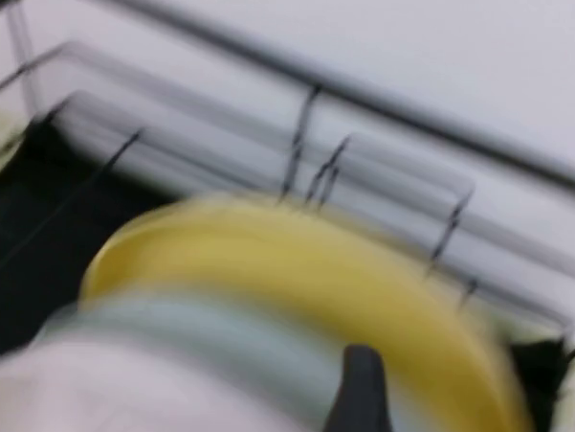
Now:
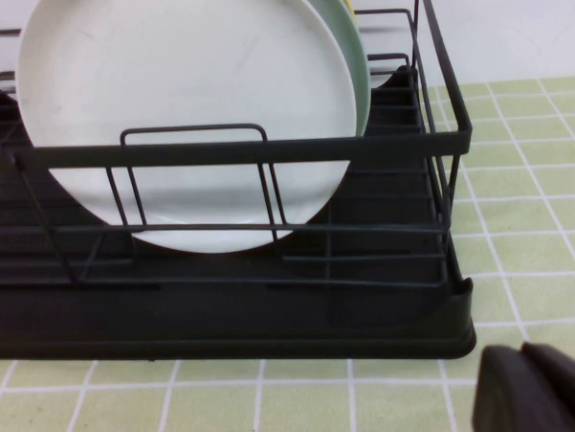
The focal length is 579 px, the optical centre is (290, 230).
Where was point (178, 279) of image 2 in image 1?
out of view
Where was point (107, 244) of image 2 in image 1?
out of view
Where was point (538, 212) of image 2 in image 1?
out of view
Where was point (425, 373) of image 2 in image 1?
out of view
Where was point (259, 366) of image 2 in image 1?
out of view
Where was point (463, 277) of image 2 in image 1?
out of view
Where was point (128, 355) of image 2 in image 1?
out of view
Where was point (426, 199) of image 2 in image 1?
out of view
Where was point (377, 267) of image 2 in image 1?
out of view
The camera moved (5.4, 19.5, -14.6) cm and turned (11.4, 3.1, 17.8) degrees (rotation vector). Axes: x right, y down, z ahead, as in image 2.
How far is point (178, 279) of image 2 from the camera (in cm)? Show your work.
Match in image 1: out of view, so can't triangulate
Estimated depth ≈ 35.2 cm
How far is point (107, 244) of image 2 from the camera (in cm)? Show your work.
Match in image 1: out of view, so can't triangulate
Estimated depth ≈ 39.0 cm
